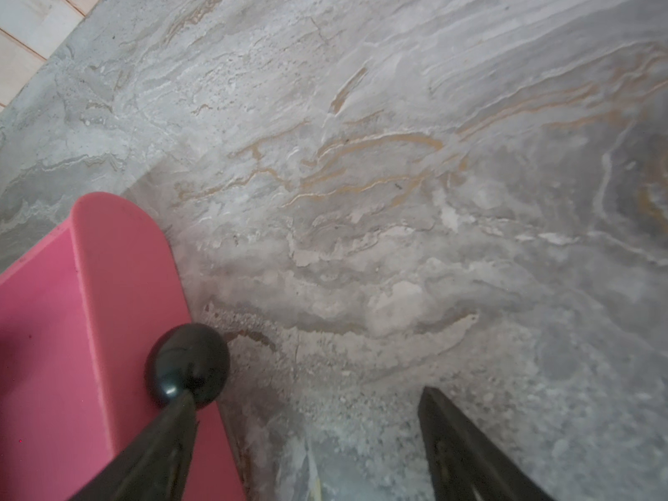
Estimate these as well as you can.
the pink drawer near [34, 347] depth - 16 centimetres
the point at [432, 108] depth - 12 centimetres
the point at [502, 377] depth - 10 centimetres
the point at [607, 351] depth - 9 centimetres
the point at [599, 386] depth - 9 centimetres
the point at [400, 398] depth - 11 centimetres
